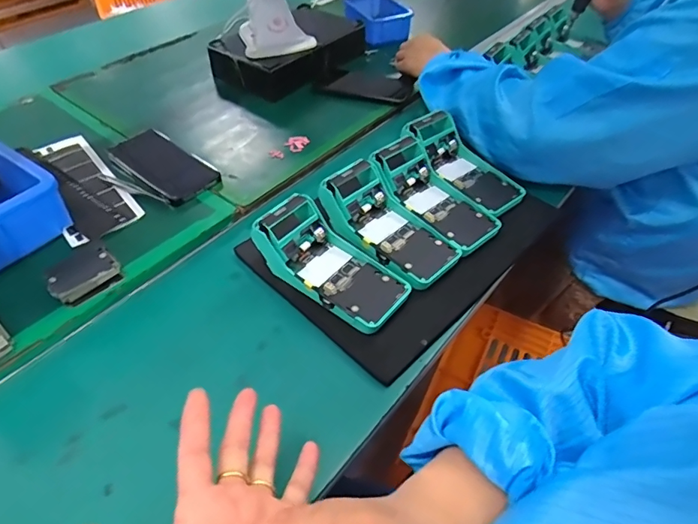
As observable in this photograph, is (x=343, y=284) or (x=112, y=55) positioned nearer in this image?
(x=343, y=284)

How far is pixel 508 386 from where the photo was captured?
13.92 inches

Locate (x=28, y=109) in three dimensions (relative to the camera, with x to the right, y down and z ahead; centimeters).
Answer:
(-52.2, -24.8, 77.0)

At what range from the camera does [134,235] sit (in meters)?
0.570

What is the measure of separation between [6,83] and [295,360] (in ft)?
6.987

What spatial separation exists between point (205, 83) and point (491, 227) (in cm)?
55.3

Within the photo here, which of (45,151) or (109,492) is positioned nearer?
(109,492)

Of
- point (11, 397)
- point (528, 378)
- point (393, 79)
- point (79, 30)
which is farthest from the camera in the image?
point (79, 30)

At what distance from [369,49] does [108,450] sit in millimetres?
771

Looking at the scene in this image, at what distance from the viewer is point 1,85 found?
6.298ft

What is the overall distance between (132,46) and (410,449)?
218.4 centimetres

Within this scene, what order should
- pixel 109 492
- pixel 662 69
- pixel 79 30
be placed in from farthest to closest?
1. pixel 79 30
2. pixel 662 69
3. pixel 109 492

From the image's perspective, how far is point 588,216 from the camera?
2.200 feet

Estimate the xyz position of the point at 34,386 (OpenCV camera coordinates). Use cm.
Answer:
(-29.4, 11.7, 44.3)

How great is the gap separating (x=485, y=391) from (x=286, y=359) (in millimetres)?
197

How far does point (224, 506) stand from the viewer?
0.271 meters

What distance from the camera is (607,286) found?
76.3cm

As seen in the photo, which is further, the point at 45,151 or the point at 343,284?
the point at 45,151

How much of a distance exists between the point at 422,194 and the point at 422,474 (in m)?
0.389

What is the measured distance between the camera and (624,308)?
78.1cm

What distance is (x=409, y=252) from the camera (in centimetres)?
53.4

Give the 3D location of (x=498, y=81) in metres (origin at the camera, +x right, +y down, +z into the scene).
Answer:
(0.191, -0.230, 0.604)

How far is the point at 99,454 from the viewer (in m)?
0.405
